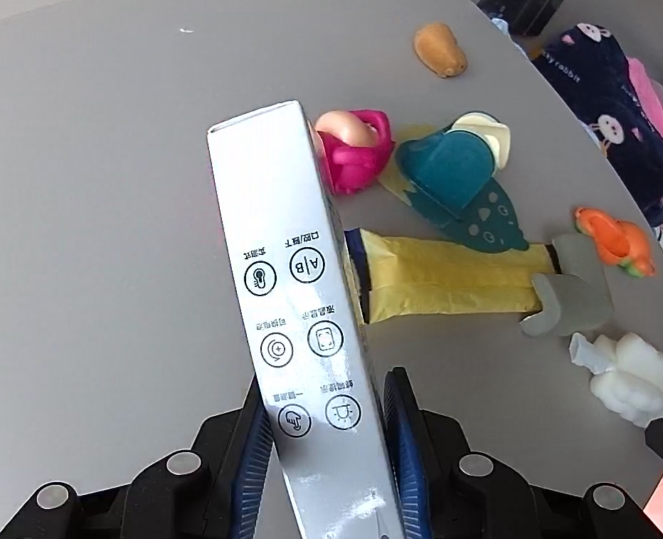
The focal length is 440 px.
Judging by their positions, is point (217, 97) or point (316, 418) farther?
point (217, 97)

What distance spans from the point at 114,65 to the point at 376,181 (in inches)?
6.66

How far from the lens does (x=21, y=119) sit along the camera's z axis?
0.595 feet

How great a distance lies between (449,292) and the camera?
205mm

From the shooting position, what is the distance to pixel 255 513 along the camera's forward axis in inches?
3.08

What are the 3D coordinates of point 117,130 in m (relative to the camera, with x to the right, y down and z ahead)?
(-0.110, -0.072, 0.198)

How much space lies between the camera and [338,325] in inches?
3.81

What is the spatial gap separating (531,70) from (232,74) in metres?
0.314

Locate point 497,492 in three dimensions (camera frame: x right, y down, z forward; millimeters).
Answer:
(29, 39, 66)

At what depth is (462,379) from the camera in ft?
0.669

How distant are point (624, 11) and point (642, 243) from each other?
676 mm

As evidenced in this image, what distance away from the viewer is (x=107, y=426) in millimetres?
144

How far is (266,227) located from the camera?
9.8 centimetres

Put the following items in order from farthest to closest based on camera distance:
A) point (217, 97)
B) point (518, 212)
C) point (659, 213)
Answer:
1. point (659, 213)
2. point (518, 212)
3. point (217, 97)

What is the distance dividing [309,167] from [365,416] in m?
0.058

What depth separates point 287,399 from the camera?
0.316 feet

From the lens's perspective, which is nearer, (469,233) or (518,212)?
(469,233)

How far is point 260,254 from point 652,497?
0.325m

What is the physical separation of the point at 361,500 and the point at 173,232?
14.1 centimetres

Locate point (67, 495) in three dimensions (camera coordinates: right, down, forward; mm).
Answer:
(-48, 40, 61)

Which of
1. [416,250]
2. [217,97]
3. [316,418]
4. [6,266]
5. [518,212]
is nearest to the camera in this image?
[316,418]

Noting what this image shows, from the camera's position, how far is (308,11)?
296 millimetres
